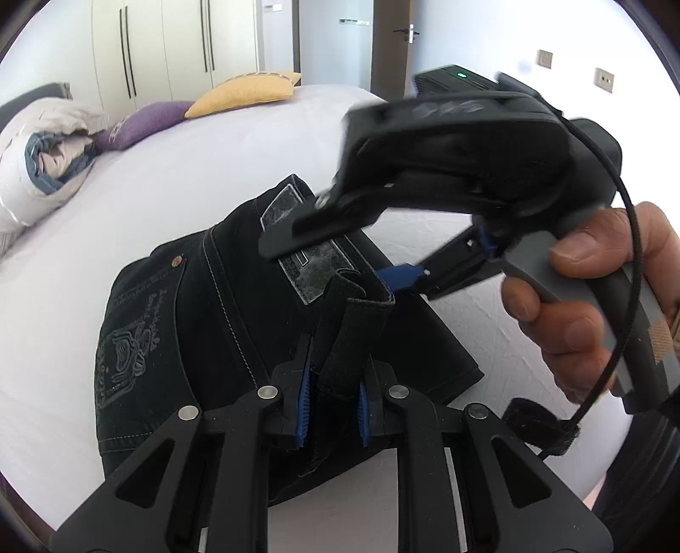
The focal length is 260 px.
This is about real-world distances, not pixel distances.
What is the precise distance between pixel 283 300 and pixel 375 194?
0.323ft

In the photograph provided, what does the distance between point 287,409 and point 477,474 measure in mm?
61

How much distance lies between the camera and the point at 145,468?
43mm

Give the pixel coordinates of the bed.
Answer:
(213, 162)

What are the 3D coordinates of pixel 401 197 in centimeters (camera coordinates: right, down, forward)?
(2.2, -2.6, 8.1)

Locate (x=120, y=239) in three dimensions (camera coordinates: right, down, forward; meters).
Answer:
(-0.362, -0.066, 0.334)

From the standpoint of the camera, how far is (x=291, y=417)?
74mm

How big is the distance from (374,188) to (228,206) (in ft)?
1.113

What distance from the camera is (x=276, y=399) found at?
77 mm

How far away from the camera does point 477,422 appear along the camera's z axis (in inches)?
2.46

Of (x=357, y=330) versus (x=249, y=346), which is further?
(x=249, y=346)

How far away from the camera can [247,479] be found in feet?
0.149

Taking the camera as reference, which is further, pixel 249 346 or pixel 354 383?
pixel 249 346

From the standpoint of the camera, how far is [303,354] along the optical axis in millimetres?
104

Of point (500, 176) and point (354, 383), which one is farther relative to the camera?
point (354, 383)

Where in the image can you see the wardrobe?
(170, 43)

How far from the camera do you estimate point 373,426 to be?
0.236 ft

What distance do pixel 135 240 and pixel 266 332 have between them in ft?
1.108

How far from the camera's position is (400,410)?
7.4 cm

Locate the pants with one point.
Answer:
[204,323]
